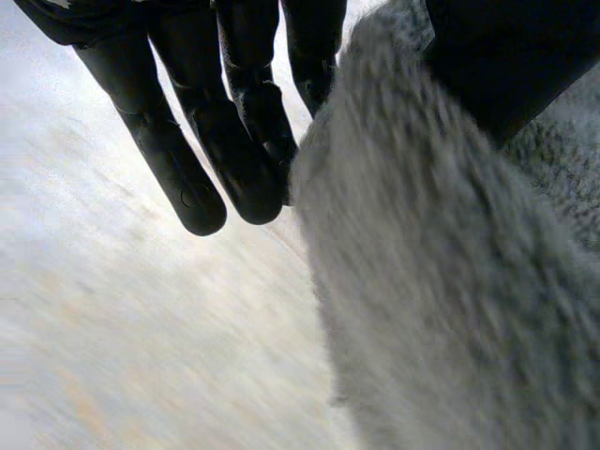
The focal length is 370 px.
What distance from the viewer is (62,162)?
640 millimetres

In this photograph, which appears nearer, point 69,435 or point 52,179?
point 69,435

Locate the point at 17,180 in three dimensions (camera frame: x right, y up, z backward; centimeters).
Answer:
(-48.3, 8.1, -62.2)

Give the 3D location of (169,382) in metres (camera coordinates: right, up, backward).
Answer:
(-0.170, -0.199, -0.473)

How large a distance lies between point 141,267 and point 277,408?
28.2 cm

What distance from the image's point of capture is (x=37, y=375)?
18.82 inches

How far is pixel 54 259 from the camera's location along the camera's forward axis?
0.555 metres

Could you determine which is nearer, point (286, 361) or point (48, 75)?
point (286, 361)

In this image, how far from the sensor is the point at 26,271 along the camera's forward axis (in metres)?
0.545

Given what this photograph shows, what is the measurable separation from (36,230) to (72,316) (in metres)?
0.169

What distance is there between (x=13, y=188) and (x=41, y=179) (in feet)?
0.148

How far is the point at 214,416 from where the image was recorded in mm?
454

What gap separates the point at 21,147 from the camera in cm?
65.5

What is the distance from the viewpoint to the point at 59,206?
598 millimetres

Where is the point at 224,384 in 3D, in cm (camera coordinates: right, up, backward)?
(-9.8, -20.2, -47.1)

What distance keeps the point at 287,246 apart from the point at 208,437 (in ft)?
0.894

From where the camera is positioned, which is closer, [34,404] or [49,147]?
[34,404]

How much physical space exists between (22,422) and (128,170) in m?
0.388

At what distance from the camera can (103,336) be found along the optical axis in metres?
0.501

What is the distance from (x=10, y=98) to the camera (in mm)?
709

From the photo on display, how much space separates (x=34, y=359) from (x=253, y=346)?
0.294 m
